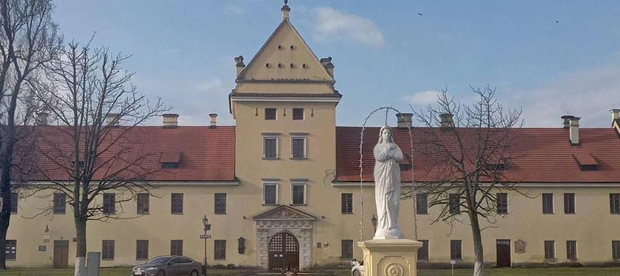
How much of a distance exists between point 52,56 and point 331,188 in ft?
56.9

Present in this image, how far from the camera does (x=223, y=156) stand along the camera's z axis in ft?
149

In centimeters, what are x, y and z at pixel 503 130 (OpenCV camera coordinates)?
(945, -37, 3635)

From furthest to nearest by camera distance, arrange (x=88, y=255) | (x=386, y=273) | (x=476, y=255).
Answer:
(x=476, y=255)
(x=88, y=255)
(x=386, y=273)

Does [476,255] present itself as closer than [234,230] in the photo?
Yes

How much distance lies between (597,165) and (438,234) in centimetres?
1075

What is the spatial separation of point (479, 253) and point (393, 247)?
17031 millimetres

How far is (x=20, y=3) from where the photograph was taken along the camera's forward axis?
37.9m

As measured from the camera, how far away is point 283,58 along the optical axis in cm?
4399

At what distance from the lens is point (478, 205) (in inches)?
1282

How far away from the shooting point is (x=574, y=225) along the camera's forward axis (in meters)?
44.5

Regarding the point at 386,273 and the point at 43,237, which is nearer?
the point at 386,273

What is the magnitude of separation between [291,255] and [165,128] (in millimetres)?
11822

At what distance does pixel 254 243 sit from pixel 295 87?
943 cm

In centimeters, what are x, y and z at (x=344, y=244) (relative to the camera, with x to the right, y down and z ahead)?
(204, 629, 4382)

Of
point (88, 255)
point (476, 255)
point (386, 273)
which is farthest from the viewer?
point (476, 255)

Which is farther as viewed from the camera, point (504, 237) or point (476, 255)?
point (504, 237)

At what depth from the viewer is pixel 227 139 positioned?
4688 cm

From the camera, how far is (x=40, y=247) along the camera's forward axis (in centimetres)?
4304

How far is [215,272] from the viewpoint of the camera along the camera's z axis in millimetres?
40284

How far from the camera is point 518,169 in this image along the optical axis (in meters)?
45.3

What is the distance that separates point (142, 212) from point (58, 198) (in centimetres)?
504

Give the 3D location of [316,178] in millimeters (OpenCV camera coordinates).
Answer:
(366, 2394, 44022)
